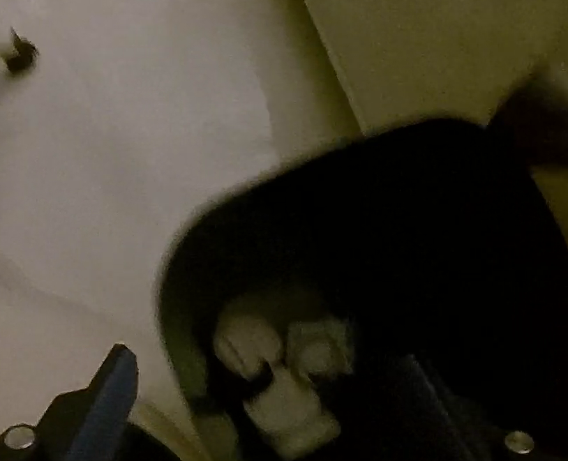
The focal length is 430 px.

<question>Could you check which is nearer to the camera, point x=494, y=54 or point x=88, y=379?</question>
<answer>Point x=494, y=54</answer>
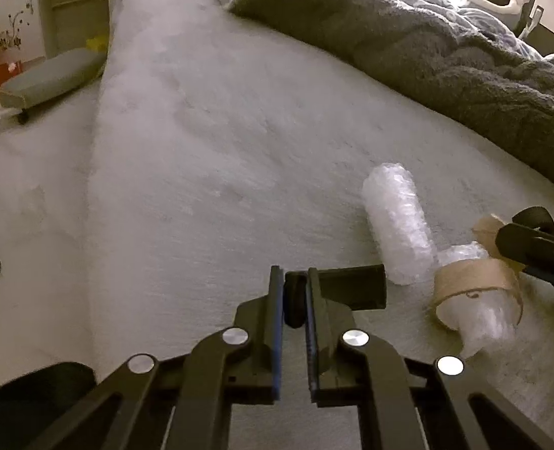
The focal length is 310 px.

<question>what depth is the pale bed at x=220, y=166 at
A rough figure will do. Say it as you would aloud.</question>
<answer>Twenty centimetres</answer>
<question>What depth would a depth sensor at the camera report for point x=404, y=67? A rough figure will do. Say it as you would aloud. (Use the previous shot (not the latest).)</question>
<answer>Thirty-two centimetres</answer>
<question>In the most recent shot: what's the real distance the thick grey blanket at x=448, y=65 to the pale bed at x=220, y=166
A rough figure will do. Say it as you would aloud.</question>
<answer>Twenty-eight centimetres</answer>
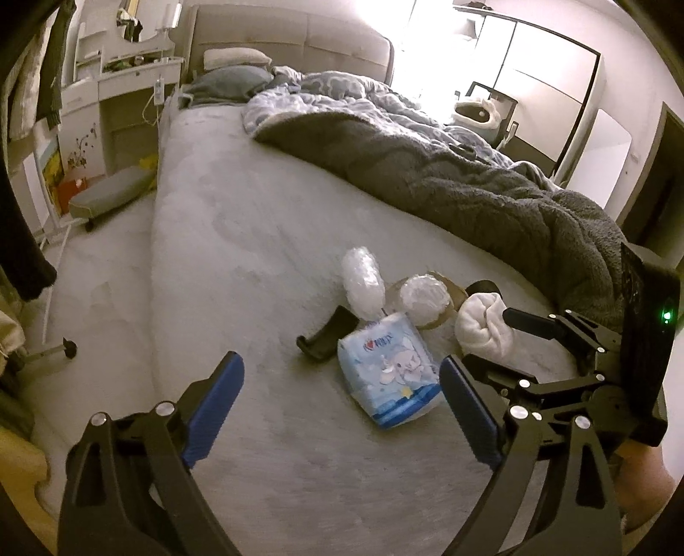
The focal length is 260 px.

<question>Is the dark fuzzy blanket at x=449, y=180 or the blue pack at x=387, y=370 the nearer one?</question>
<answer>The blue pack</answer>
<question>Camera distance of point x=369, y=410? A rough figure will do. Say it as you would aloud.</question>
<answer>Fifteen centimetres</answer>
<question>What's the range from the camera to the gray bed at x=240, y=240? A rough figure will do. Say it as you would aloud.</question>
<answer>Twenty-six centimetres</answer>
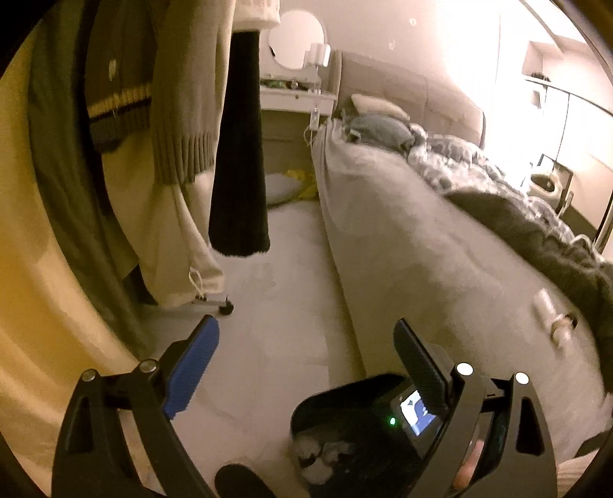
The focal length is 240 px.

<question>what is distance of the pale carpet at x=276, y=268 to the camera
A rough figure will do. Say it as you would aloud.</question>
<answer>Ninety-two centimetres</answer>
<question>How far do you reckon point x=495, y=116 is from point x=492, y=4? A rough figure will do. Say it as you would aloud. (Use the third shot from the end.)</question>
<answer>One hundred sixty-three centimetres</answer>
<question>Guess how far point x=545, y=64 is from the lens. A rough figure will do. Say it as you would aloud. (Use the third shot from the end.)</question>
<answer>Thirty-one centimetres</answer>
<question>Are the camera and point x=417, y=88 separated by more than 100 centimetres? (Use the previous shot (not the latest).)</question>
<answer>Yes</answer>
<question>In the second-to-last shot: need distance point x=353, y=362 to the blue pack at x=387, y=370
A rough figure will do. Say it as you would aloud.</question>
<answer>Two centimetres</answer>
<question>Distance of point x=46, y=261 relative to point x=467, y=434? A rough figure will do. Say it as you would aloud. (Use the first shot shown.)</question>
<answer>Forty-seven centimetres</answer>
